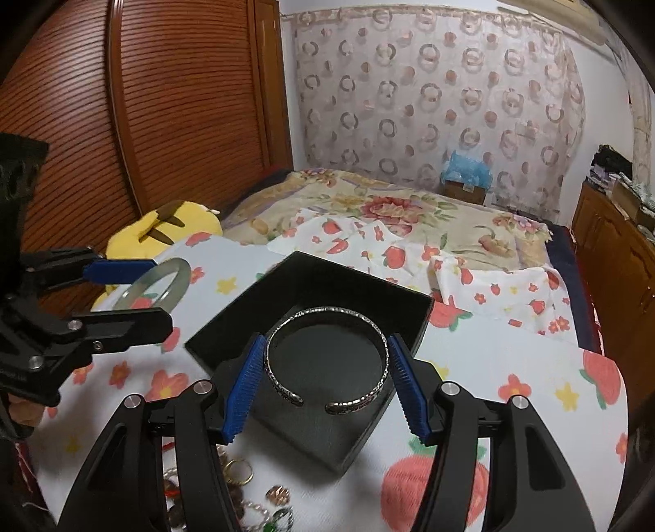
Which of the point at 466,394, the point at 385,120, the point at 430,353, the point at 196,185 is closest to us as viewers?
the point at 466,394

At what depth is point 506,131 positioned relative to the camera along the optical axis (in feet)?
3.976

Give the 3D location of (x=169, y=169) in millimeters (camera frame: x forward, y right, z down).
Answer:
(738, -580, -393)

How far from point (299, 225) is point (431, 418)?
0.782m

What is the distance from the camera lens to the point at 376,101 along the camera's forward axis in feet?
5.078

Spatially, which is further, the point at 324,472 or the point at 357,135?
the point at 357,135

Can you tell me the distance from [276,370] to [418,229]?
2.798 ft

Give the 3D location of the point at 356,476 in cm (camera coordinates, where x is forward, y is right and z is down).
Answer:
(12.5, 1.9, 13.0)

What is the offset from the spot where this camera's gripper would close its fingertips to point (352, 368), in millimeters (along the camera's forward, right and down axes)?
(59, 19, 36)

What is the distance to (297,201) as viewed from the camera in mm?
1047

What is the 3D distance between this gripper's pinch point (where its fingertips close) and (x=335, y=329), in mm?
91

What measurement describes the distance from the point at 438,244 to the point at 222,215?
2.765 ft

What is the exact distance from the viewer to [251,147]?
3.532ft

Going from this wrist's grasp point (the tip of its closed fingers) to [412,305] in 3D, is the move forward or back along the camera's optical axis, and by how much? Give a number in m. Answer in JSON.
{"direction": "forward", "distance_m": 0.046}

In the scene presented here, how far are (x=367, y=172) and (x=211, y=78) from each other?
1.488 meters

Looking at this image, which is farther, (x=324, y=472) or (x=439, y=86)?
(x=439, y=86)

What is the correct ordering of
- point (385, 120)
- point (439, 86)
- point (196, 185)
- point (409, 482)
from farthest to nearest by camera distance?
point (385, 120) > point (439, 86) > point (196, 185) > point (409, 482)

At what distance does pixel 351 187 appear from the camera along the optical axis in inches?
47.74

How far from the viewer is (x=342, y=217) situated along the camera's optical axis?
0.967m

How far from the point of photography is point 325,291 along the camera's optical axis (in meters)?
0.223

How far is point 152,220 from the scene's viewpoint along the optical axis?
0.555 metres

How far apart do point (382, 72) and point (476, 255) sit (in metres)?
1.553

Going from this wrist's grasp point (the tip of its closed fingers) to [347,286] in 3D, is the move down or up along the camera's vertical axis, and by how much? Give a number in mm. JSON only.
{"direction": "up", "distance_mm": 28}

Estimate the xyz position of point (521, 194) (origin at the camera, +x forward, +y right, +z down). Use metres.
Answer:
(1.371, 1.434, -0.603)

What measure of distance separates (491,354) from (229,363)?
209 mm

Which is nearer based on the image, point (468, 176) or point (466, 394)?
point (466, 394)

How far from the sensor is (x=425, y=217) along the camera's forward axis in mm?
969
